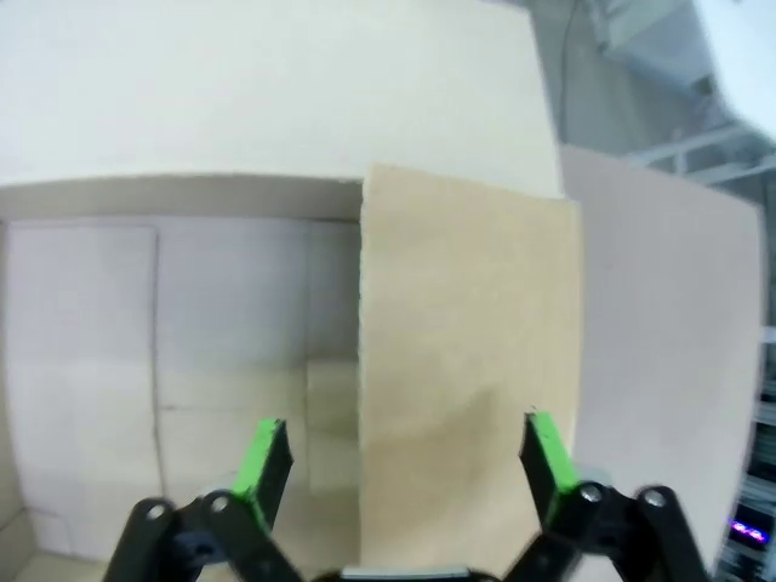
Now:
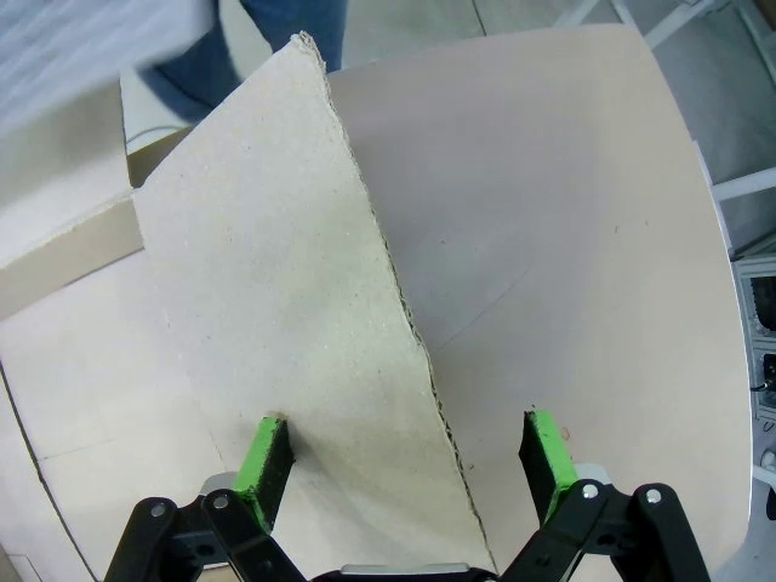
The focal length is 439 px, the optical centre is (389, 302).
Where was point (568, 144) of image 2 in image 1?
[709, 280]
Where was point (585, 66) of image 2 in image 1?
[730, 226]
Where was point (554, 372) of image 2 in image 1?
[657, 440]
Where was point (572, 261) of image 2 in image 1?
[689, 364]
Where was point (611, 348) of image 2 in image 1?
[687, 433]
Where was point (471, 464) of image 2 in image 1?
hidden
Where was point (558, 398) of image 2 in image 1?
[652, 459]
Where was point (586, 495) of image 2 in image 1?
on the gripper
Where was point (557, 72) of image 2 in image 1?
[716, 224]
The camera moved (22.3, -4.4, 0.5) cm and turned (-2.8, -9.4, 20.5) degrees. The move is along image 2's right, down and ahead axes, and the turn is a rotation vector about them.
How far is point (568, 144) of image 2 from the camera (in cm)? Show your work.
Same point in image 1: (709, 280)
Lens distortion: too large to triangulate
Depth ≈ 30.9 cm
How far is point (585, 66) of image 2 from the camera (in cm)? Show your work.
Same point in image 1: (730, 226)
Lens distortion: too large to triangulate
Depth ≈ 31.2 cm
